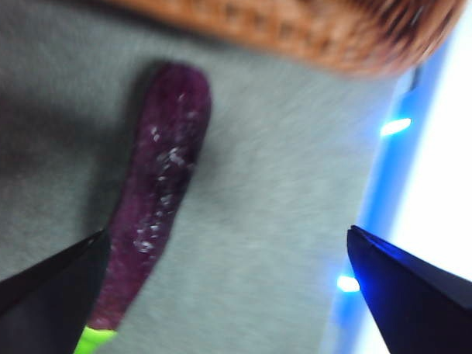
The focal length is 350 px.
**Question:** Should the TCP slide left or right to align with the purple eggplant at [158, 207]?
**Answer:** Left!

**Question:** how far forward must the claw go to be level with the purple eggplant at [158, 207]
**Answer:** Roughly 4.3 centimetres.

